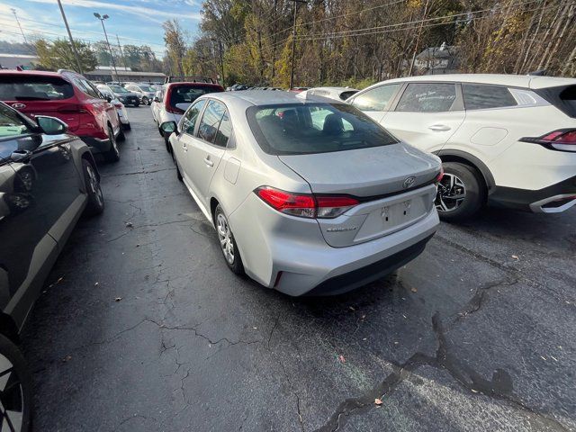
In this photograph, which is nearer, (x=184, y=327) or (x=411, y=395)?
(x=411, y=395)

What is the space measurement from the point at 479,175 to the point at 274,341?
125 inches

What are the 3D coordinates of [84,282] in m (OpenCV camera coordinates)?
(-1.91, 0.62, 2.62)

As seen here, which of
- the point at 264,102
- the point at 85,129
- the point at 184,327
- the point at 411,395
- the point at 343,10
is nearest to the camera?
the point at 411,395

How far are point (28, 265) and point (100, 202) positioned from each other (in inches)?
96.1

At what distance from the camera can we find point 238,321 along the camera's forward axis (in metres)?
2.23

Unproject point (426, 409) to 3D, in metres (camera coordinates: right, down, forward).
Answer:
(0.81, 1.14, 1.64)

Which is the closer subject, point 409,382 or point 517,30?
point 409,382

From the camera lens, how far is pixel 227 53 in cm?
4219

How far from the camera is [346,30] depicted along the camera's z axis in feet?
65.3

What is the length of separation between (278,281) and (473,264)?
2289 mm

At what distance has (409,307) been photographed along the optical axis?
2379 millimetres

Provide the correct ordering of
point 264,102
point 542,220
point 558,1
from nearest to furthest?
point 264,102 < point 542,220 < point 558,1

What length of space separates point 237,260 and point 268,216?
2.85 feet

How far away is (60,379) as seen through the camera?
1768mm

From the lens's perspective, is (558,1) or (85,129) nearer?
(85,129)

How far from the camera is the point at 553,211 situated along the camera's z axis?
118 inches

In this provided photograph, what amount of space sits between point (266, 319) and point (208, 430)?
0.85m

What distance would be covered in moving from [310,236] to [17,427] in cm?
175

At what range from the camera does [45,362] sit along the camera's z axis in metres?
1.87

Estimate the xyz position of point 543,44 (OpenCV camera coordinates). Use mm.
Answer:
(8715, -5856, 9531)

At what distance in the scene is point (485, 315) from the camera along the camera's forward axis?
2318 millimetres

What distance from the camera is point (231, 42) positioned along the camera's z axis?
146 feet
